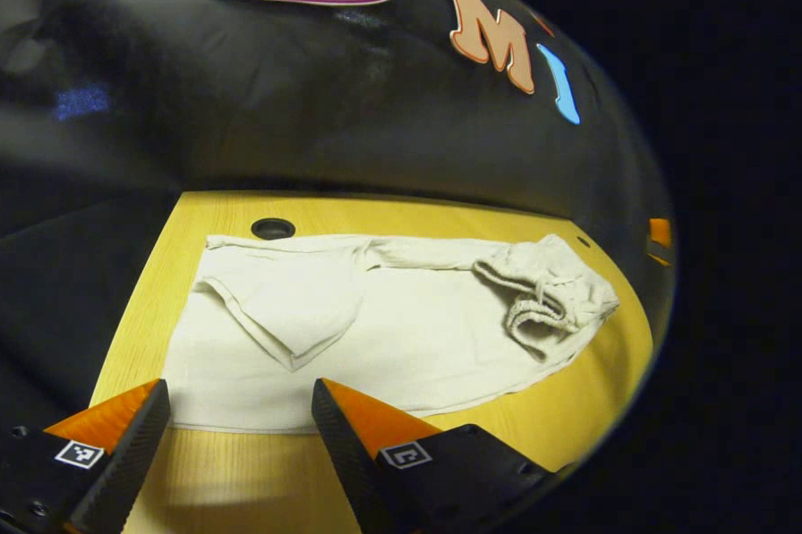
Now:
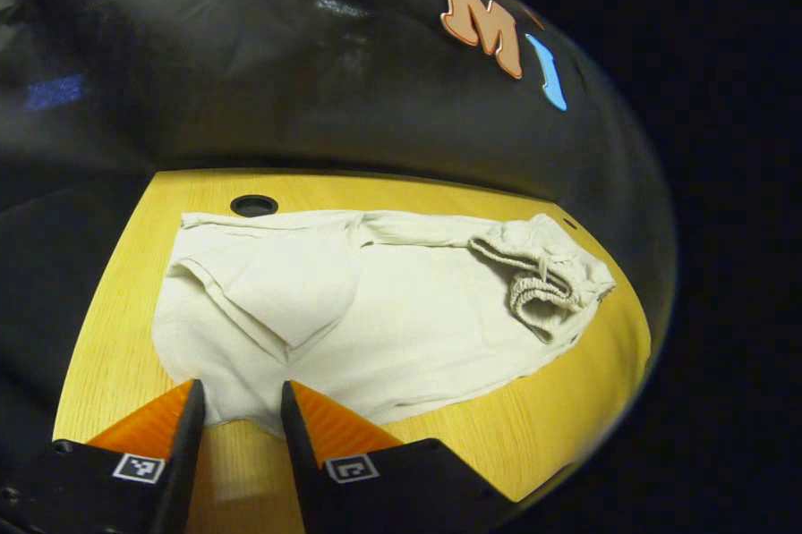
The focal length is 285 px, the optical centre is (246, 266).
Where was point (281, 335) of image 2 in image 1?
[287, 345]
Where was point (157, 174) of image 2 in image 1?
[184, 195]
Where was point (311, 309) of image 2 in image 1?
[318, 324]
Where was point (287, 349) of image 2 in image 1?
[292, 357]
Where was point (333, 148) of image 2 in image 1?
[349, 172]
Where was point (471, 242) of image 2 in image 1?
[475, 266]
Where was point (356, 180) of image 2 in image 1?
[371, 202]
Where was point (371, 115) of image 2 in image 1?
[385, 139]
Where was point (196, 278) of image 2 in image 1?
[218, 294]
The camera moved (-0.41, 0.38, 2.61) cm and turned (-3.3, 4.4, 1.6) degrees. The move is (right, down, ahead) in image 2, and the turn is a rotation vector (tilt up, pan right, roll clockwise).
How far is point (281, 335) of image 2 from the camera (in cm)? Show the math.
Same point in image 1: (287, 345)
Lens distortion: too large to triangulate
Estimated depth ≈ 17.6 cm
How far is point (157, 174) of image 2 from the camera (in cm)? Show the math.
Same point in image 1: (184, 195)
Lens distortion: too large to triangulate
Estimated depth ≈ 38.3 cm
